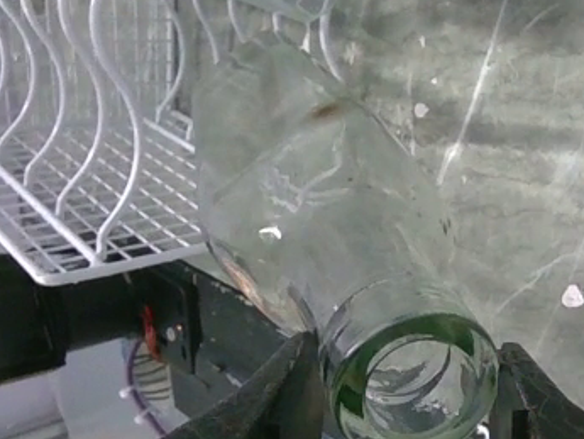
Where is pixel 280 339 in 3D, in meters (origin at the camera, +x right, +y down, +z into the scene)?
(-0.006, 0.073, 0.454)

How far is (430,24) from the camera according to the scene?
1.004 ft

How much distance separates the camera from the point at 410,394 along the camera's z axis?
0.458 feet

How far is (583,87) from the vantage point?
0.248m

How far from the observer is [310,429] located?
0.125 m

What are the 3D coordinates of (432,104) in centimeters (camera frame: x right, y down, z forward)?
(6.1, -5.0, 31.4)

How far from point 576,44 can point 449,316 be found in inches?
5.99

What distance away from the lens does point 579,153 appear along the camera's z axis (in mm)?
253

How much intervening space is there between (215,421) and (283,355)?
0.032 m

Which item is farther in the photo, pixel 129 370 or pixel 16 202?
pixel 129 370

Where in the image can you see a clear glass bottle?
(330,199)

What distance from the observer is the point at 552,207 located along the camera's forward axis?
0.267 meters

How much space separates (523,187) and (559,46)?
55 millimetres

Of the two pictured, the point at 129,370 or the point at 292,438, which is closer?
the point at 292,438

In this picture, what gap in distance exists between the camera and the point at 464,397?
139mm

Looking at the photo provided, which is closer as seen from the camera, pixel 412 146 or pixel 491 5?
pixel 491 5

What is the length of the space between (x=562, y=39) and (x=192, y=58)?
0.915ft

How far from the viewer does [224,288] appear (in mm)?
506
